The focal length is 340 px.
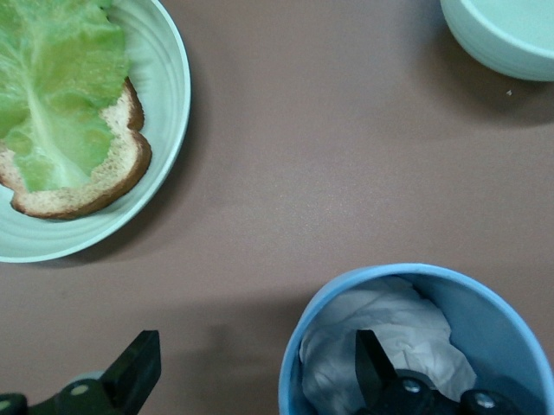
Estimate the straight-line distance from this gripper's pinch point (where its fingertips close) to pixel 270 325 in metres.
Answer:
0.04

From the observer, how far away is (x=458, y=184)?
20.3cm

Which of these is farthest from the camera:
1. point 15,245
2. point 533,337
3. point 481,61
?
point 15,245

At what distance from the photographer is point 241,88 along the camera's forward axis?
0.23m

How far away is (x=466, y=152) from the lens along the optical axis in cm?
20.5

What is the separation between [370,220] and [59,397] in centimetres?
16.9

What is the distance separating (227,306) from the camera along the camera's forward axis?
0.21 meters

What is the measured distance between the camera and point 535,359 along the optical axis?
13.2cm

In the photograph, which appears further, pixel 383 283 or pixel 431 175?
pixel 431 175

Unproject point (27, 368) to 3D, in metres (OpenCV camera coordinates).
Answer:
(-0.161, 0.101, 0.212)

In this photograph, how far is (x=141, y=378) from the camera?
0.428 feet

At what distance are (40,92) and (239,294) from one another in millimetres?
168

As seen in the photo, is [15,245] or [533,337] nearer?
[533,337]

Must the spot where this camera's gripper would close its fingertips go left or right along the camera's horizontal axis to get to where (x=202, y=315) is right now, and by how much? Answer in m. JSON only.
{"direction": "left", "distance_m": 0.037}

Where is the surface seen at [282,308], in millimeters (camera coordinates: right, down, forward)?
(2, 59, 203)

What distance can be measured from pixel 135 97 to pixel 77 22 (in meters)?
0.05

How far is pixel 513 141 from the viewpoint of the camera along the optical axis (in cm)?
20.3

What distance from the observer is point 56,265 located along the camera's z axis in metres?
0.22

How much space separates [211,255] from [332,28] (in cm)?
17.1

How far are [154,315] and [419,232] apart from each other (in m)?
0.17

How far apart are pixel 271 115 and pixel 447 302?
5.90 inches

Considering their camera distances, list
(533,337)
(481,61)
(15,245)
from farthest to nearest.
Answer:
1. (15,245)
2. (481,61)
3. (533,337)

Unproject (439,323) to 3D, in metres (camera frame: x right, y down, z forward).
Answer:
(0.076, 0.054, 0.159)

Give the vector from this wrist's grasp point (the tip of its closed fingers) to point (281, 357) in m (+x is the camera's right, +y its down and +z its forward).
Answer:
(0.012, 0.025, 0.035)

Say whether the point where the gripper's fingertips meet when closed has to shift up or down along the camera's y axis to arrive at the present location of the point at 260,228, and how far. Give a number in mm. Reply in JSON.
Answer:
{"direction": "up", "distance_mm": 51}

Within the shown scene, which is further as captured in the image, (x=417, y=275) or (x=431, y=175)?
(x=431, y=175)

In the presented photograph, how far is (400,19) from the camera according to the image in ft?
0.72
